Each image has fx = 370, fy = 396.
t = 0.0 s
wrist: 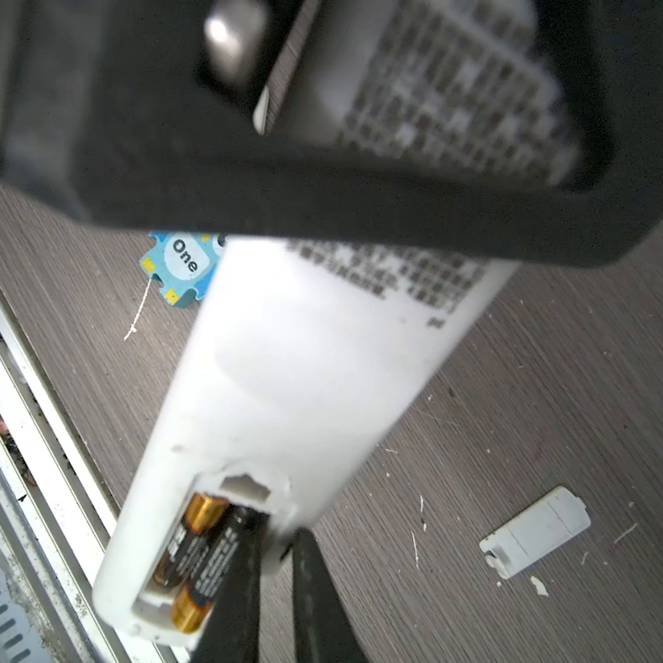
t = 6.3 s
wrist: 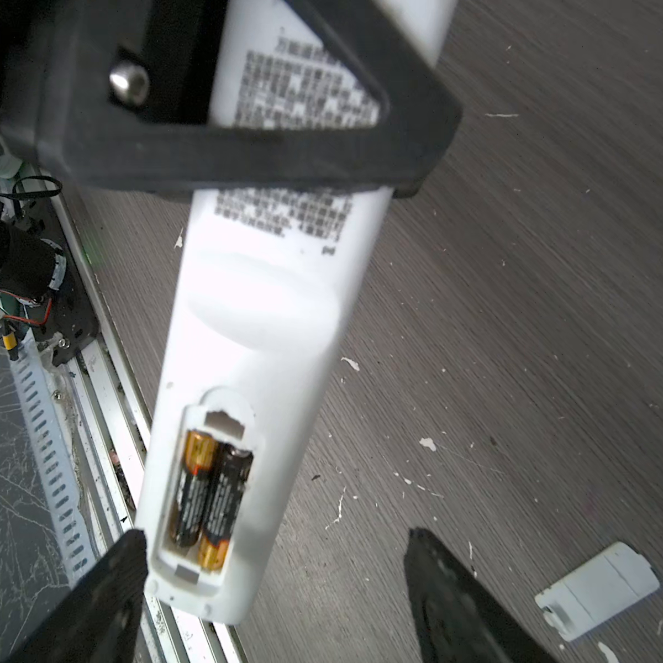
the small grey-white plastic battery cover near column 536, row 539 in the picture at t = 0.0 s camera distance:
8.7in
